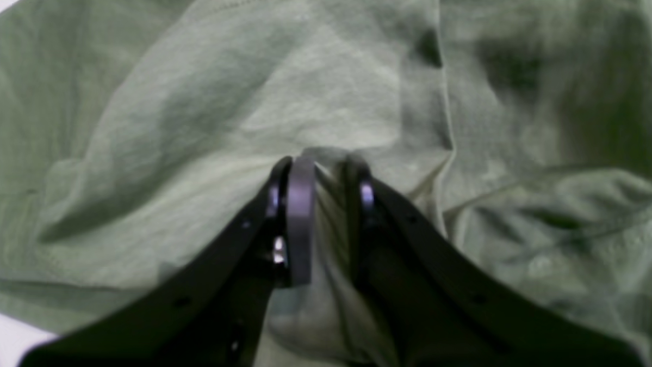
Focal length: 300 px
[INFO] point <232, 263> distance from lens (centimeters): 6.6
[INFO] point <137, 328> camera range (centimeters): 4.9
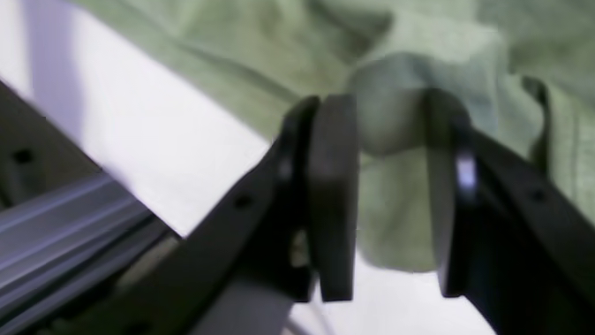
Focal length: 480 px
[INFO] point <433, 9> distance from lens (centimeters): 13.0
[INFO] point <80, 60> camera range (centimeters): 29.6
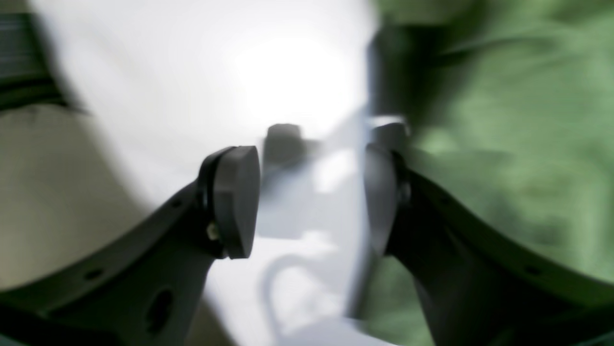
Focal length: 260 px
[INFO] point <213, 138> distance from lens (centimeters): 14.1
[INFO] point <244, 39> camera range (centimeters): 12.2
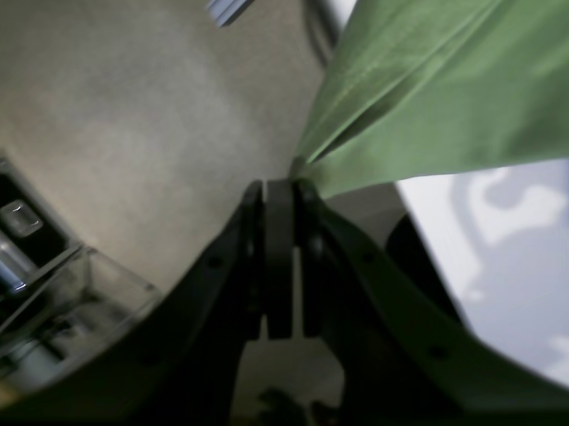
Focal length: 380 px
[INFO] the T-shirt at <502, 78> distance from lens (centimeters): 20.2
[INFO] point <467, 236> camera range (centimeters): 27.3
